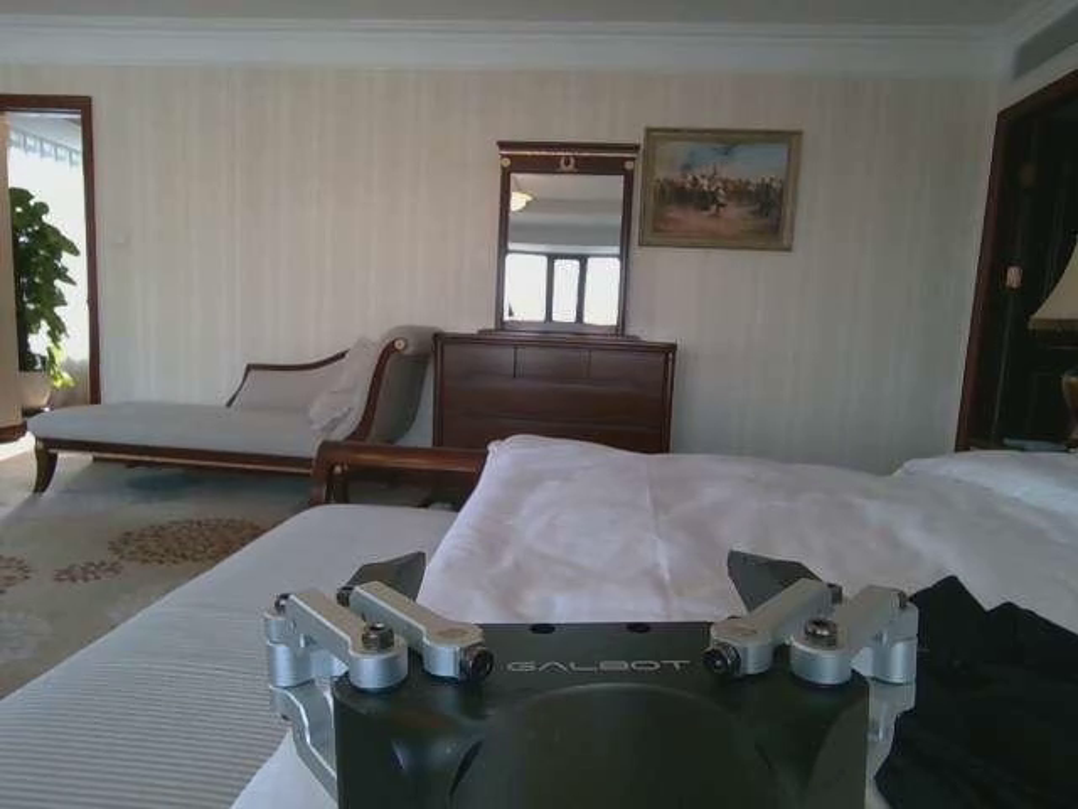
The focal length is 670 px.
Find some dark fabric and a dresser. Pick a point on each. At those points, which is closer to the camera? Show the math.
Dark fabric: at (986, 740), depth ≈ 44.3 cm
Dresser: at (502, 383), depth ≈ 312.0 cm
Depths: 44.3 < 312.0
Closer: dark fabric
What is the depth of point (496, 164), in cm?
347.2
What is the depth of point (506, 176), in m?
3.404
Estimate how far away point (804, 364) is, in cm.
347.4
